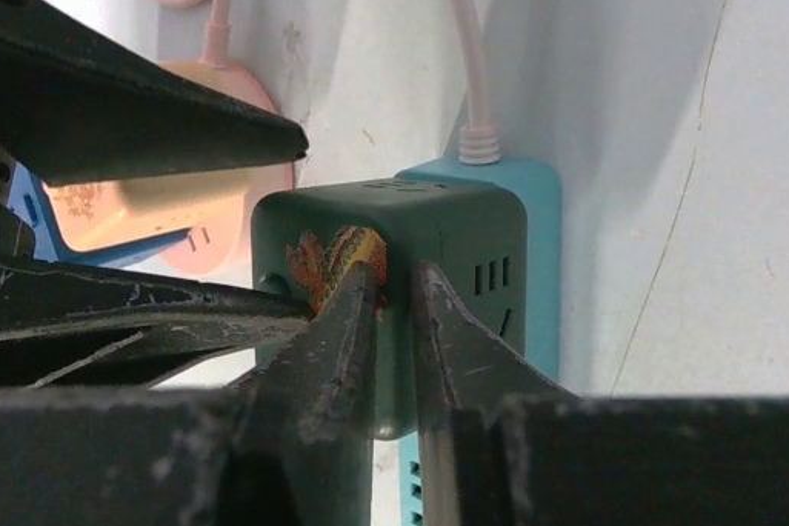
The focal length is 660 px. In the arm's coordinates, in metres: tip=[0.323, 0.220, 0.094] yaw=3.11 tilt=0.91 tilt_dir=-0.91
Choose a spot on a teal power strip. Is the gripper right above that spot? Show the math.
Teal power strip: pixel (520, 176)
Where the gripper would land: (411, 265)
Error right in the image ≈ -0.008 m (measured parallel to the ground, though from here the point appears right of the landing spot)
Error up in the image ≈ 0.009 m
Image right, in the arm's axes = (cos(yaw), sin(yaw)) = (cos(3.11), sin(3.11)) = (-1.000, 0.032)
Image up, in the arm's axes = (-sin(yaw), cos(yaw)) = (-0.032, -1.000)
Move = error right × image right + error up × image up = -0.008 × (-1.000, 0.032) + 0.009 × (-0.032, -1.000) = (0.008, -0.009) m
Goal = tip + move = (0.323, 0.220) + (0.008, -0.009) = (0.331, 0.211) m
Distance to move = √(0.008² + (-0.009)²) = 0.012 m
Lined up (within 0.02 m)? 0.012 < 0.02, so yes
